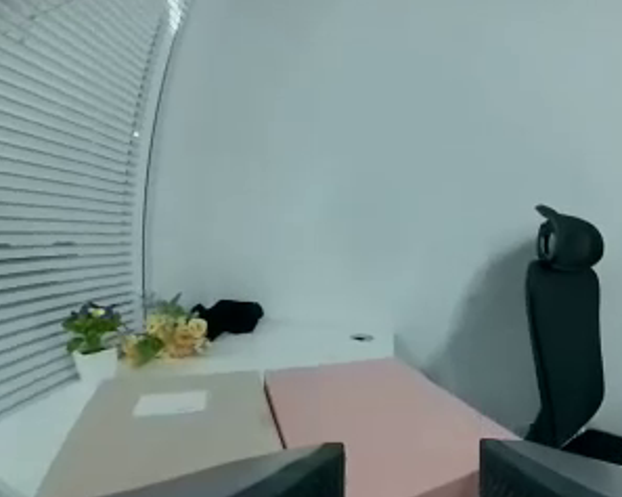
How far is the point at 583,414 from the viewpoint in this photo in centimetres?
55.2

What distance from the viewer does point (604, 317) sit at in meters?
0.744

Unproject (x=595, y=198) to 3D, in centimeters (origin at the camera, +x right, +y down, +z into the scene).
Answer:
(91.5, -20.2, 76.3)

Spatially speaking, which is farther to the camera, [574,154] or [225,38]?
[225,38]

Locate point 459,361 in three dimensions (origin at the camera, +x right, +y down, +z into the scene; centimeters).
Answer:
(46.5, 36.8, 89.4)

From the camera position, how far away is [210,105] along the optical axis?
1.037 m

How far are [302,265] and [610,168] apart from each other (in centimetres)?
109.8

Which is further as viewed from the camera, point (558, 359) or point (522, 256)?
point (522, 256)

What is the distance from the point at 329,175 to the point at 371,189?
135mm

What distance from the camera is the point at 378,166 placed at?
3.098 ft

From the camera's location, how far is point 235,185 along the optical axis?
1038 millimetres

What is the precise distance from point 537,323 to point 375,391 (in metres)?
0.406

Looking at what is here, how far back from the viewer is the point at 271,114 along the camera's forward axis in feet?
3.329

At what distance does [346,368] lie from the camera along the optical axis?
483mm

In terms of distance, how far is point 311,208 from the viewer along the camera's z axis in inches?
38.97

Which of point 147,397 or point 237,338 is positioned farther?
point 237,338

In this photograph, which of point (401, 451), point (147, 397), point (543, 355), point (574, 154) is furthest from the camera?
point (574, 154)

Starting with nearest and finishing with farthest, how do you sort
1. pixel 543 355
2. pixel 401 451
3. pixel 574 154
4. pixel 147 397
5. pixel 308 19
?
1. pixel 401 451
2. pixel 147 397
3. pixel 543 355
4. pixel 574 154
5. pixel 308 19

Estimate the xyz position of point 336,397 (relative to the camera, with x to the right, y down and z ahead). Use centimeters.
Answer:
(2.5, 19.2, 38.6)

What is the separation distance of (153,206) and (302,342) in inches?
19.87

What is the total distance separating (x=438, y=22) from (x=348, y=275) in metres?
0.904

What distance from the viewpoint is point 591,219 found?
76.8cm

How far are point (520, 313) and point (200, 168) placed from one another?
1.130 m
